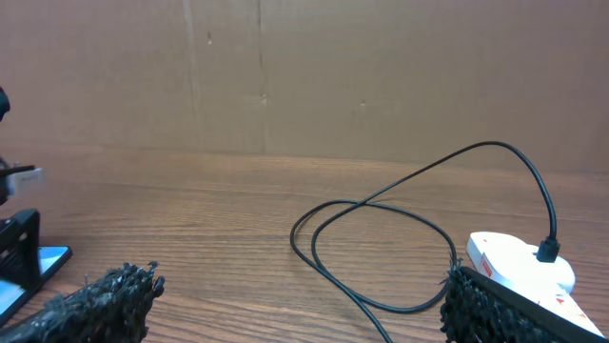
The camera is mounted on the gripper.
How far is the surface at (22, 215) from me, looking through this camera? (Unit: cm)

29.3

Need depth of the surface at (299, 58) from the camera. (Unit: cm)

56.1

Can you tell me which is farther away, the surface at (491, 110) or the surface at (373, 257)?

surface at (491, 110)

What depth would a depth sensor at the camera report for the surface at (108, 244)? (Unit: cm)

39.7

Can you tell how much farther the camera is from the surface at (49, 250) than from the surface at (405, 317)? (Unit: cm)

7.7

How far is the surface at (373, 257) from the surface at (108, 244)? (Unit: cm)

33.9

Distance between the surface at (299, 58) and the surface at (405, 317) please
(Unit: cm)

44.7

